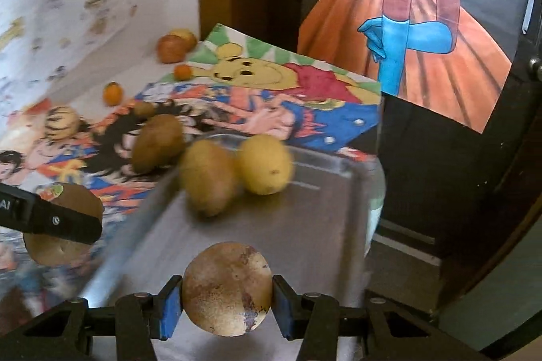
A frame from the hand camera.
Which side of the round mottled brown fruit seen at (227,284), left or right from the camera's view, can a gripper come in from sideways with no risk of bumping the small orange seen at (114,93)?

Right.

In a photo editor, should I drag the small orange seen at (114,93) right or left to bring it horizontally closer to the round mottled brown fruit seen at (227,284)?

Right.

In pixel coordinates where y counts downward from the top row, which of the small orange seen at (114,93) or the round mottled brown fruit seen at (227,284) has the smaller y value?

The small orange.

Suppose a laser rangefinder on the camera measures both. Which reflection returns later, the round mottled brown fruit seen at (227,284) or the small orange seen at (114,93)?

The small orange.

